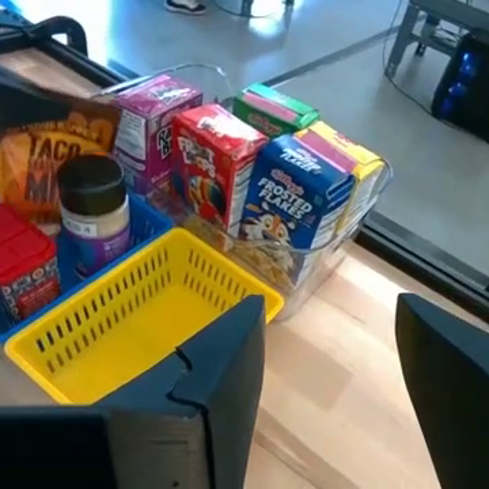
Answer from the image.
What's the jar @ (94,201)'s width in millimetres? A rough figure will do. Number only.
45
